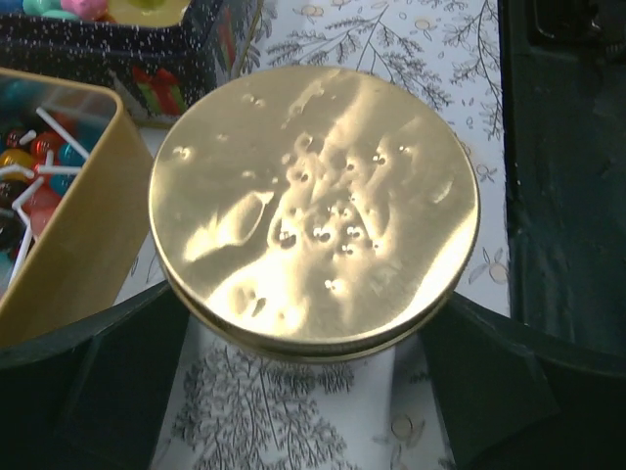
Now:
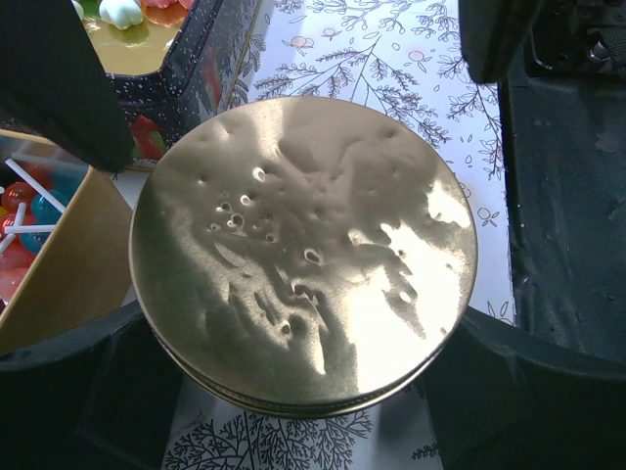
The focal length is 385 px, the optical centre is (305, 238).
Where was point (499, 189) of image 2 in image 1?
[498, 148]
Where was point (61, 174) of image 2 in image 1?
[87, 126]
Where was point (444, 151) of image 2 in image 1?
[446, 113]
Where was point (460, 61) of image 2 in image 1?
[464, 30]
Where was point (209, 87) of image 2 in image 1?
[224, 47]
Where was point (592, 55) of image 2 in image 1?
[593, 24]
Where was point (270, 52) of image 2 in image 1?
[281, 20]
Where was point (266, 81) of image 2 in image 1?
[277, 47]
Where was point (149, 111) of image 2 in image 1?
[169, 63]
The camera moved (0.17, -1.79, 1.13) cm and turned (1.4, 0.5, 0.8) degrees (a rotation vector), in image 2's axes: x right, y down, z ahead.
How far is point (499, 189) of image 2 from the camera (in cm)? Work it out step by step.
Match in image 1: (498, 148)
Lens distortion: small
With the camera's turn undone = (498, 148) rotated by (-1.4, -0.5, -0.8) degrees = (492, 156)
Parallax in y = 156 - 189 = -33 px
Pixels from centre = 156 - 238 = -82 px
Depth = (focal length × move down - pixels from centre × move ahead) / parallax = (385 × (-1.79) - (-82) × 1.13) / (-33) = (-689.15 - (-92.66)) / (-33) = -596.49 / (-33) = 18.1 cm
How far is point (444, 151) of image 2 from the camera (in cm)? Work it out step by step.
Match in image 1: (446, 113)
Lens distortion: small
With the camera's turn undone = (446, 113) rotated by (-1.4, -0.5, -0.8) degrees = (439, 122)
Parallax in y = 122 - 151 = -29 px
Pixels from centre = 122 - 238 = -116 px
Depth = (focal length × move down - pixels from centre × move ahead) / parallax = (385 × (-1.79) - (-116) × 1.13) / (-29) = (-689.15 - (-131.08)) / (-29) = -558.07 / (-29) = 19.2 cm
